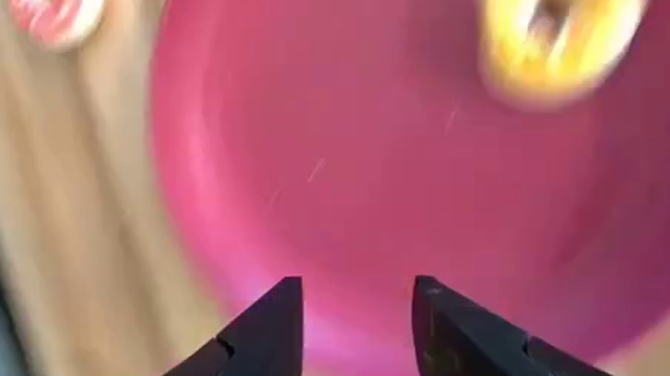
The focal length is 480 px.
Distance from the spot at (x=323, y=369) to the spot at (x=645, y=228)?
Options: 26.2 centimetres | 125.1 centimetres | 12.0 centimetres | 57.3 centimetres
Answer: 12.0 centimetres
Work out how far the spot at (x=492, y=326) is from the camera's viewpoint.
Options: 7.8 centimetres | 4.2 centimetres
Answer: 7.8 centimetres
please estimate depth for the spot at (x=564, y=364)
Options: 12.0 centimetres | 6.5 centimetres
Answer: 6.5 centimetres
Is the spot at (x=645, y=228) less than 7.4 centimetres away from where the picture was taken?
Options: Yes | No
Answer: No
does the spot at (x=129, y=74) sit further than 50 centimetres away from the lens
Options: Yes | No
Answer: No
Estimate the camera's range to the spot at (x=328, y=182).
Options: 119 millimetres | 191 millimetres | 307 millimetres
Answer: 191 millimetres
